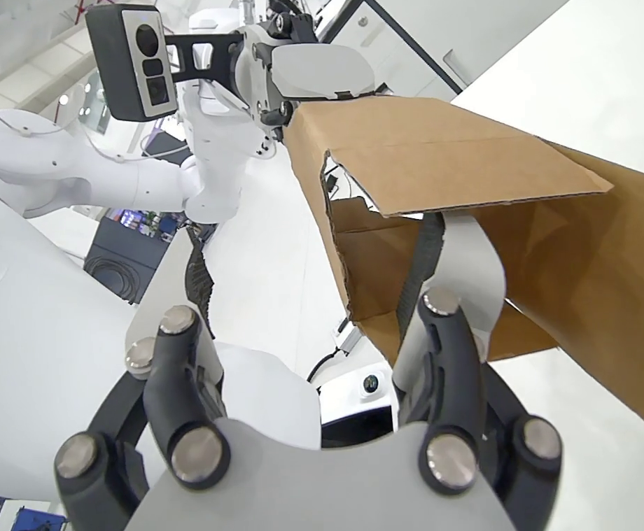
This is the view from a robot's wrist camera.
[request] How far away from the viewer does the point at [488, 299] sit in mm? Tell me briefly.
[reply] That's 86 mm.
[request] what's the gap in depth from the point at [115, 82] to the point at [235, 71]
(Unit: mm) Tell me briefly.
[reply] Around 56 mm, I think.
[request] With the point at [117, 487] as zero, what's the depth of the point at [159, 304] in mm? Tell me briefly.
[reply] Depth difference is 26 mm.
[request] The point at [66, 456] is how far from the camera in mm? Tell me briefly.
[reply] That's 68 mm.
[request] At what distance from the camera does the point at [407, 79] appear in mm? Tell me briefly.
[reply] Roughly 815 mm from the viewpoint.
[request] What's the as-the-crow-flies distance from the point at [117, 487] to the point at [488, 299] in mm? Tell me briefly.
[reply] 89 mm
